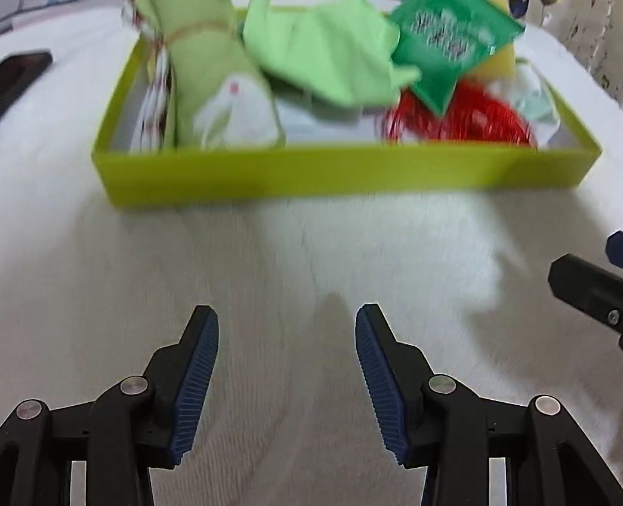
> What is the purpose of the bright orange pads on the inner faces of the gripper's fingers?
The pads are blue, not orange.
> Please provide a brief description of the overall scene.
A lime-green tray rests on a pale fabric-covered surface and holds folded and rolled cloths, a green packet and a shiny red item. Black gripper fingers with ridged blue pads extend into view from the bottom of the photo, and part of another black gripper finger appears at the right.
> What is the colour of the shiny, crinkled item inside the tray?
It is red.
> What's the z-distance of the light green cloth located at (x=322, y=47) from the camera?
Around 153 mm
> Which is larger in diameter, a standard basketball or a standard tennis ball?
A standard basketball is larger in diameter than a standard tennis ball.
